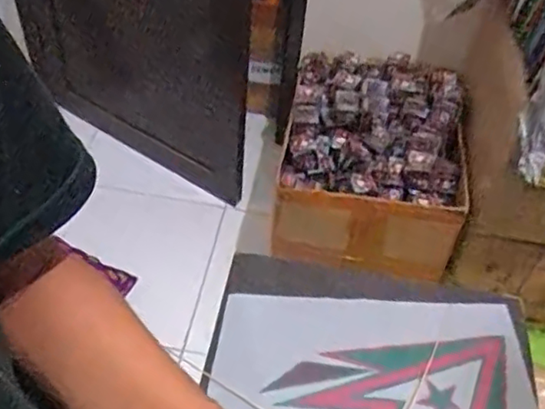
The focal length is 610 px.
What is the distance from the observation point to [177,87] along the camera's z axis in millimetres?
1915

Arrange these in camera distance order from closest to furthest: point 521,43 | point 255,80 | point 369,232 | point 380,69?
point 521,43 < point 369,232 < point 380,69 < point 255,80

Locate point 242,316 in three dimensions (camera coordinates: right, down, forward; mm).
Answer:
(-39, 147, 801)

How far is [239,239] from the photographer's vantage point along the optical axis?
191.4 centimetres

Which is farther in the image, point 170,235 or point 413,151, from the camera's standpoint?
point 170,235

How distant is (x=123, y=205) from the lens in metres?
2.05

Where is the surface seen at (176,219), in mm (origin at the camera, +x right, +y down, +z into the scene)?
(-313, 47, 2001)

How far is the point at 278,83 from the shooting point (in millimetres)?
2063

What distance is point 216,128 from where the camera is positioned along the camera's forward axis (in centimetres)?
192.1

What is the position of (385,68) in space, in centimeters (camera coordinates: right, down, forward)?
(30.5, -36.6, 163.0)

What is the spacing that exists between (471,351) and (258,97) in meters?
1.53

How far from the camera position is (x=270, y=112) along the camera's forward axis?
7.029 feet

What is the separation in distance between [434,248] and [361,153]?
11.22 inches

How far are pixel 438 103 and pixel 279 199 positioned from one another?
487 mm

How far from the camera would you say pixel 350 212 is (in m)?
1.38

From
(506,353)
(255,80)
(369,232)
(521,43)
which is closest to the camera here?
(506,353)

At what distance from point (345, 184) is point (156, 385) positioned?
1120mm

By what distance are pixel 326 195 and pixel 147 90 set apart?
83.7cm

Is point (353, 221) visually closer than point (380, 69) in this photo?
Yes

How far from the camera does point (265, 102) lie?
214.1 centimetres

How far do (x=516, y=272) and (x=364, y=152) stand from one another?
0.47 m

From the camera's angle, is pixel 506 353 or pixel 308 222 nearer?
pixel 506 353

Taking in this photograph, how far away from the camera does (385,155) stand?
4.757ft
